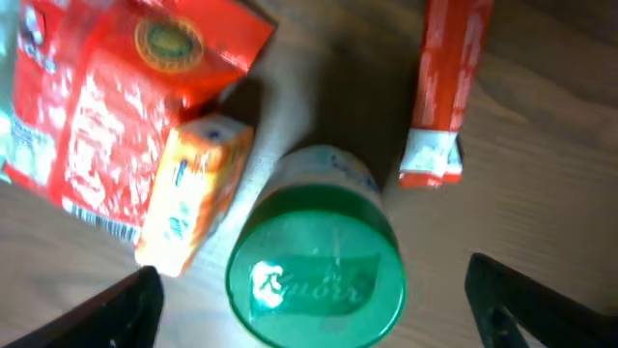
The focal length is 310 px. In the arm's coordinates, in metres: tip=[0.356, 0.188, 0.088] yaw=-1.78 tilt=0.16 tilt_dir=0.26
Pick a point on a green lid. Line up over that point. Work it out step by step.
Green lid: at (316, 284)
Spot straight below the gripper: (306, 277)
Error right in the picture ~ 0.004 m
Error up in the picture ~ -0.002 m
Picture right, in the arm's axes = (cos(yaw), sin(yaw)) = (cos(-1.78), sin(-1.78)) = (-0.208, -0.978)
Picture up, in the arm's axes = (-sin(yaw), cos(yaw)) = (0.978, -0.208)
Move = error right * picture right + error up * picture up = 0.004 * (-0.208, -0.978) + (-0.002) * (0.978, -0.208) = (-0.003, -0.003) m
Target = tip + move = (0.356, 0.188) + (-0.003, -0.003) = (0.353, 0.185) m
Length of the move = sqrt((-0.003)**2 + (-0.003)**2) = 0.004 m
Lined up already (within 0.02 m)? 0.004 < 0.02, so yes
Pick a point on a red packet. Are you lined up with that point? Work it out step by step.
Red packet: at (115, 106)
Spot straight below the gripper: (306, 277)
Error right in the picture ~ -0.094 m
Error up in the picture ~ 0.048 m
Picture right, in the arm's axes = (cos(yaw), sin(yaw)) = (cos(-1.78), sin(-1.78)) = (-0.208, -0.978)
Picture up, in the arm's axes = (-sin(yaw), cos(yaw)) = (0.978, -0.208)
Move = error right * picture right + error up * picture up = -0.094 * (-0.208, -0.978) + 0.048 * (0.978, -0.208) = (0.066, 0.082) m
Target = tip + move = (0.356, 0.188) + (0.066, 0.082) = (0.422, 0.270) m
Length of the move = sqrt(0.066**2 + 0.082**2) = 0.105 m
Lined up (within 0.02 m)? 0.105 >= 0.02, so no
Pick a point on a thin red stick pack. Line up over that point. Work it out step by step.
Thin red stick pack: at (444, 87)
Spot straight below the gripper: (306, 277)
Error right in the picture ~ 0.062 m
Error up in the picture ~ 0.057 m
Picture right, in the arm's axes = (cos(yaw), sin(yaw)) = (cos(-1.78), sin(-1.78)) = (-0.208, -0.978)
Picture up, in the arm's axes = (-sin(yaw), cos(yaw)) = (0.978, -0.208)
Move = error right * picture right + error up * picture up = 0.062 * (-0.208, -0.978) + 0.057 * (0.978, -0.208) = (0.043, -0.072) m
Target = tip + move = (0.356, 0.188) + (0.043, -0.072) = (0.399, 0.116) m
Length of the move = sqrt(0.043**2 + (-0.072)**2) = 0.084 m
Lined up already (within 0.02 m)? 0.084 >= 0.02, so no
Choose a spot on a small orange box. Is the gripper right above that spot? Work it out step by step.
Small orange box: at (193, 193)
Spot straight below the gripper: (306, 277)
Error right in the picture ~ -0.053 m
Error up in the picture ~ 0.011 m
Picture right, in the arm's axes = (cos(yaw), sin(yaw)) = (cos(-1.78), sin(-1.78)) = (-0.208, -0.978)
Picture up, in the arm's axes = (-sin(yaw), cos(yaw)) = (0.978, -0.208)
Move = error right * picture right + error up * picture up = -0.053 * (-0.208, -0.978) + 0.011 * (0.978, -0.208) = (0.022, 0.050) m
Target = tip + move = (0.356, 0.188) + (0.022, 0.050) = (0.378, 0.238) m
Length of the move = sqrt(0.022**2 + 0.050**2) = 0.055 m
Lined up (within 0.02 m)? 0.055 >= 0.02, so no
